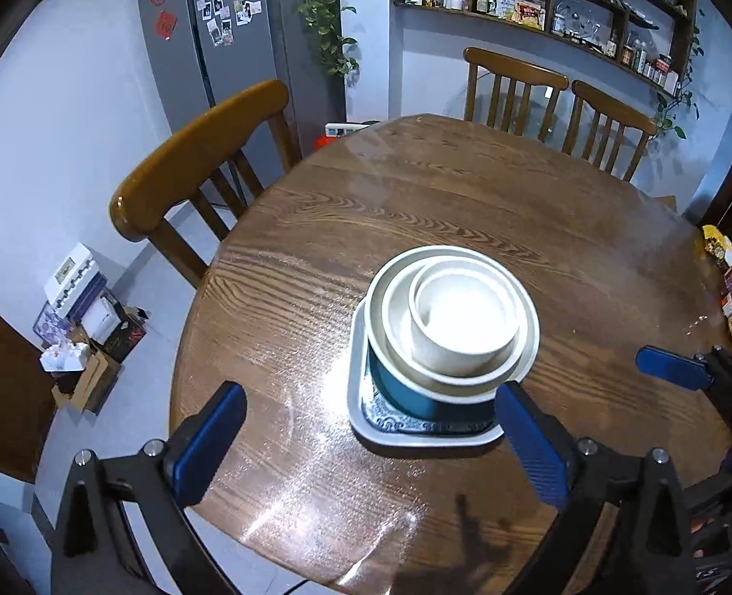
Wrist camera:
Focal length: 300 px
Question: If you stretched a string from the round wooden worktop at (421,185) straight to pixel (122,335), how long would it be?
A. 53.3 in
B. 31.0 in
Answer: A. 53.3 in

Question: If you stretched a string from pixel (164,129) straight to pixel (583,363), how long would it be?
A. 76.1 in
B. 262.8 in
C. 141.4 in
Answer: A. 76.1 in

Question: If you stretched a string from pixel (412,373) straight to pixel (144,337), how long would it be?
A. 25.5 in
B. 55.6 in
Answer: B. 55.6 in

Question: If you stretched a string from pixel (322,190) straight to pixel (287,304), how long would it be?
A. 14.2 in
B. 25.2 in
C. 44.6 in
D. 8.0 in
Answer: D. 8.0 in

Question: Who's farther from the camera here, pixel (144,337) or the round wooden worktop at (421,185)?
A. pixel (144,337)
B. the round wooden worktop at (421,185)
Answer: A. pixel (144,337)

